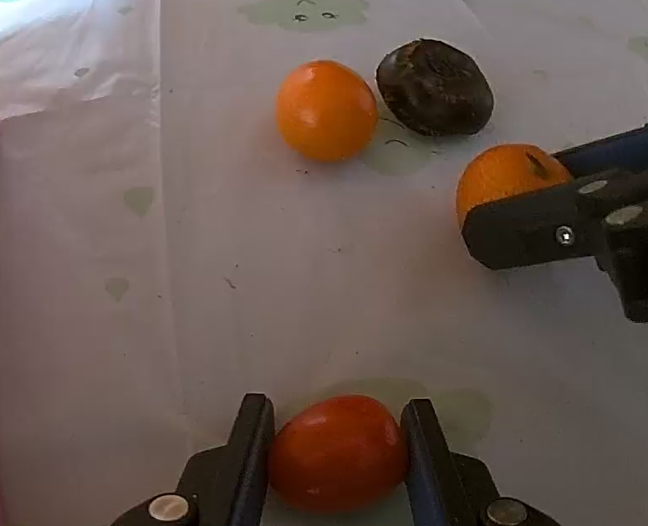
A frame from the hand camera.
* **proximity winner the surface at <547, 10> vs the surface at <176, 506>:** The surface at <176, 506>.
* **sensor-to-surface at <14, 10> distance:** 9.3 inches.
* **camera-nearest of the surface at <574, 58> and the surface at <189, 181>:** The surface at <189, 181>.
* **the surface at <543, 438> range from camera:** 5.0 inches.
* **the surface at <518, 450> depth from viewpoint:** 4.9 inches.
